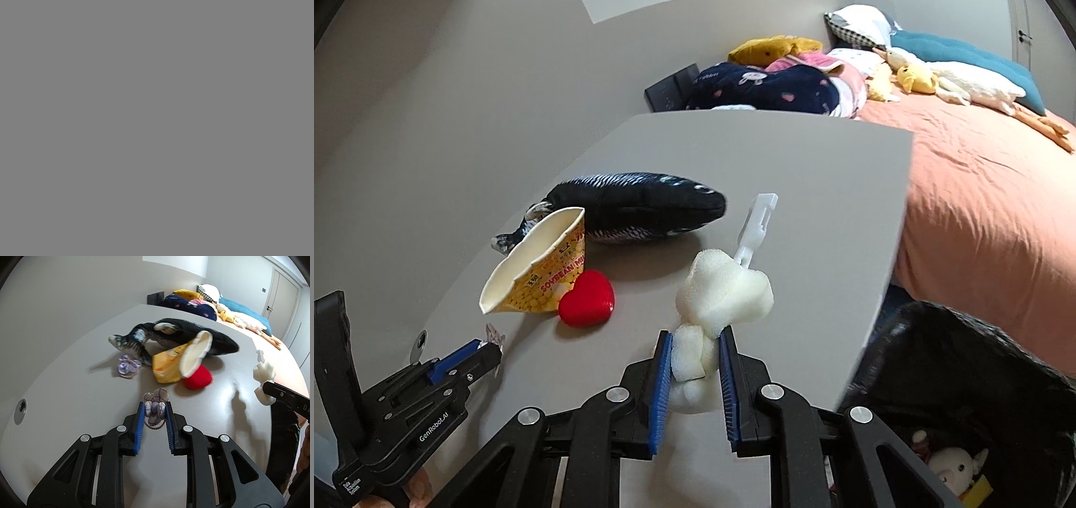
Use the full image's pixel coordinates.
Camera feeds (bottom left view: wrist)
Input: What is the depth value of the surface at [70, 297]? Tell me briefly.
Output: Estimated at 17.8 centimeters.
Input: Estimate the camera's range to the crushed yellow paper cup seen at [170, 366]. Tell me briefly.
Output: The crushed yellow paper cup seen at [170, 366] sits about 16.4 centimeters away.
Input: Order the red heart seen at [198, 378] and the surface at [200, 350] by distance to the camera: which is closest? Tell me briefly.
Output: It's the surface at [200, 350].
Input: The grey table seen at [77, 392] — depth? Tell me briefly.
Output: I'd say 16.8 centimeters.
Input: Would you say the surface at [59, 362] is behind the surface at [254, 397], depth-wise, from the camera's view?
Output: yes
